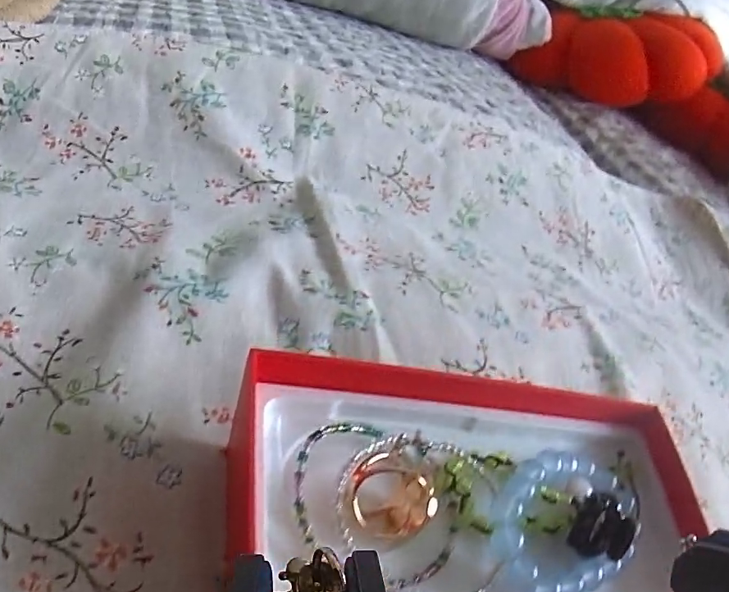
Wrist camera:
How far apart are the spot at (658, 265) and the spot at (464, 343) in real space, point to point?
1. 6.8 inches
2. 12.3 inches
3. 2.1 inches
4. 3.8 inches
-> 2
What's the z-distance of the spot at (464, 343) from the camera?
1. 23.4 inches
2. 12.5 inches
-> 2
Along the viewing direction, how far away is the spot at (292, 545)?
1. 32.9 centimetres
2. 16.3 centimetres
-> 2
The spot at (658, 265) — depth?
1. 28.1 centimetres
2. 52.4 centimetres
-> 2
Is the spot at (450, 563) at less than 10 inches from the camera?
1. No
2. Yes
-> 2
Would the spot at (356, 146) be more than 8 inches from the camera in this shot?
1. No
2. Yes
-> 2
